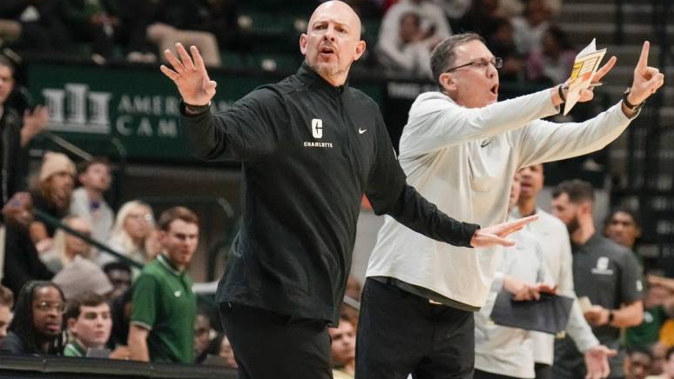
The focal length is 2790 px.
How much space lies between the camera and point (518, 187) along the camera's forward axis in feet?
47.6

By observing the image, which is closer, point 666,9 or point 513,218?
point 513,218

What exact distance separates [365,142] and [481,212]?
4.98 feet

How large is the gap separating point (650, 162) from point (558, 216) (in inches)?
355

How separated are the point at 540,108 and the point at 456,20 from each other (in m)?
19.4

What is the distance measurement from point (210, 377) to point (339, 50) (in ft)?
14.0

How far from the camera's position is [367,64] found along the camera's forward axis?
27187mm

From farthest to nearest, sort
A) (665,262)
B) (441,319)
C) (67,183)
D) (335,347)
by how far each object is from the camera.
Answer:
(665,262), (67,183), (335,347), (441,319)

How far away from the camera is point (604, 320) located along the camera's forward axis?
1663 centimetres

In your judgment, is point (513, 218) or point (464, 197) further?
point (513, 218)

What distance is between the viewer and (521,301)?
13.1 m

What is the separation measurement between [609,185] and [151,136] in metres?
4.65

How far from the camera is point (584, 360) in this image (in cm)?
1645

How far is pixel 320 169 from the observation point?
30.9ft

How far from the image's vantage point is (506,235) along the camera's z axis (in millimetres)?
10672

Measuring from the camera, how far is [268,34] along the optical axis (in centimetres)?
2822

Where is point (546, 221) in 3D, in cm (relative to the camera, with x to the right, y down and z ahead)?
(112, 17, 1491)

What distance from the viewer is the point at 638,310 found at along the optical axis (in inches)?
677

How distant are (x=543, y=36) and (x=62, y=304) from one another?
14879mm

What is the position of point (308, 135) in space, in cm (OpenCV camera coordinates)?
(-10, -18, 945)

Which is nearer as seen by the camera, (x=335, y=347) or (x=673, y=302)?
(x=335, y=347)

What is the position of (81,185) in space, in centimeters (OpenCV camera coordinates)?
(-206, -3, 2247)

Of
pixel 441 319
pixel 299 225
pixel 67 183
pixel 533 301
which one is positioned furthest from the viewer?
pixel 67 183
